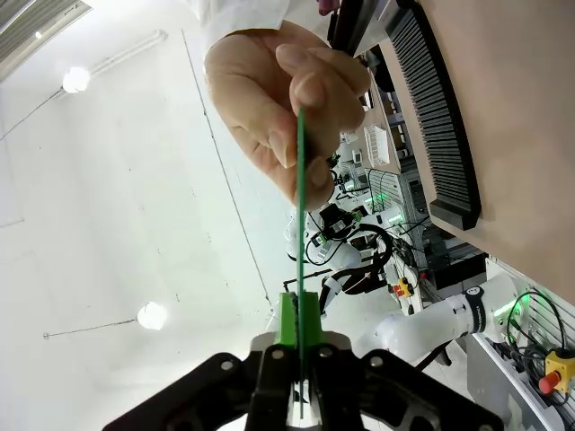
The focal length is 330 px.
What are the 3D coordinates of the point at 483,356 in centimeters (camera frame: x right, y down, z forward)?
(64.2, 44.3, 86.8)

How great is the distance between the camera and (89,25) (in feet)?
13.444

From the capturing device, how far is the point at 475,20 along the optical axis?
0.350 metres

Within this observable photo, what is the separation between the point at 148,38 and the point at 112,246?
3.773 metres

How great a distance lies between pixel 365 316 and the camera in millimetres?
4555

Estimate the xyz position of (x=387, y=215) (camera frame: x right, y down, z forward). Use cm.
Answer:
(58.9, -4.2, 188.1)

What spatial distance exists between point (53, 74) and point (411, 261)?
20.777 feet

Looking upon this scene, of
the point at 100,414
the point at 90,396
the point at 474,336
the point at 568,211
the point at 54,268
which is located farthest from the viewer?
the point at 54,268

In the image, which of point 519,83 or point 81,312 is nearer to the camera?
point 519,83

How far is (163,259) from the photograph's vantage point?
5.486 meters

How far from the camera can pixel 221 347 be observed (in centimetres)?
529.2

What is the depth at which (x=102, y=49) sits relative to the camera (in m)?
4.396

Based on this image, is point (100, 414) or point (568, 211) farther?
point (100, 414)

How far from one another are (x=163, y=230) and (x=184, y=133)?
5.650 ft

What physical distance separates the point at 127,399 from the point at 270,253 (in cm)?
365.2

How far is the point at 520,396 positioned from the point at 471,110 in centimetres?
75.3

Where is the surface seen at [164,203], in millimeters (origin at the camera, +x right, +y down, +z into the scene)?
(-2151, -339, 5282)

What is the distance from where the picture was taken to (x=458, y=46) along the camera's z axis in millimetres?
430

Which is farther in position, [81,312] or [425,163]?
[81,312]

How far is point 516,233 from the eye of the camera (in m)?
0.447

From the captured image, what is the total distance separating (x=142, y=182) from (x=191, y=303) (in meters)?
2.385

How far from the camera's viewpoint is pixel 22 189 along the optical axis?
471.9 cm

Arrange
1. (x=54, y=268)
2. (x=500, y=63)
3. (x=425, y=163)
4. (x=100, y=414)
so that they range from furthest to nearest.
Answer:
(x=54, y=268) > (x=100, y=414) > (x=425, y=163) > (x=500, y=63)
